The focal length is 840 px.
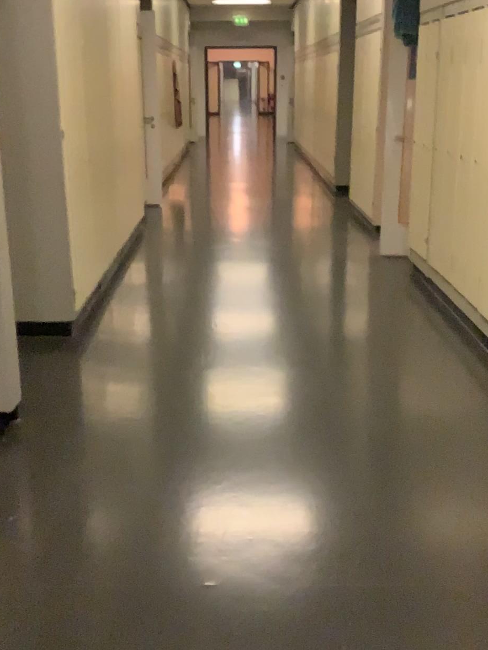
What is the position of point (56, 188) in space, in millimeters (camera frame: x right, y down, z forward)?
(-1004, -734, 4504)

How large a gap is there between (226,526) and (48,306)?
7.64 feet

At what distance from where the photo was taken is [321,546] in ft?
8.71

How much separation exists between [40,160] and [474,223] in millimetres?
2393

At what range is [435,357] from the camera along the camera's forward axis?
175 inches

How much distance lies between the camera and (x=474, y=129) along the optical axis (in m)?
4.66

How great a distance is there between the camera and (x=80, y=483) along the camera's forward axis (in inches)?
121

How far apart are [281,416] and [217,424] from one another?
0.94ft

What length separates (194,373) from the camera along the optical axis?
13.8 feet

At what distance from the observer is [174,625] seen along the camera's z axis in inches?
89.3

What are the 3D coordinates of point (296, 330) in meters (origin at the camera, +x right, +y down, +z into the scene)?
(0.31, 0.03, 4.90)

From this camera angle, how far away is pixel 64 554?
2603 millimetres

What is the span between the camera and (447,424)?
3589 millimetres

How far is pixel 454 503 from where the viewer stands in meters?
2.91

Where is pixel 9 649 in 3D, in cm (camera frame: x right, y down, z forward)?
(-61, 84, 216)
